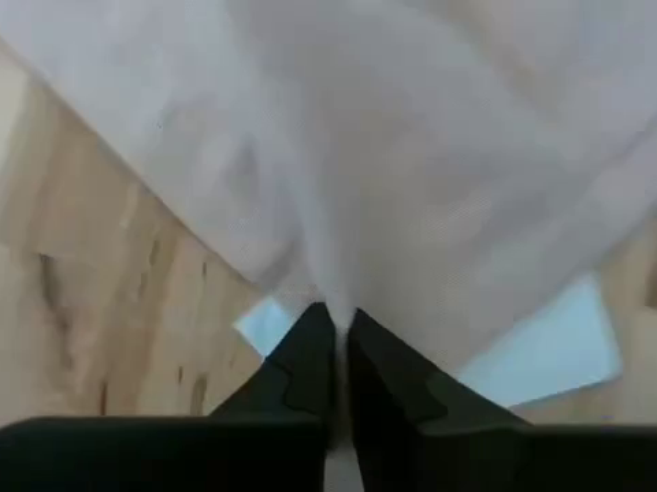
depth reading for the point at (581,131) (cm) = 12.3
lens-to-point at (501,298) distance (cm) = 11.9
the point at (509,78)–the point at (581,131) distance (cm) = 2.4
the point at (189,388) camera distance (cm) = 11.0
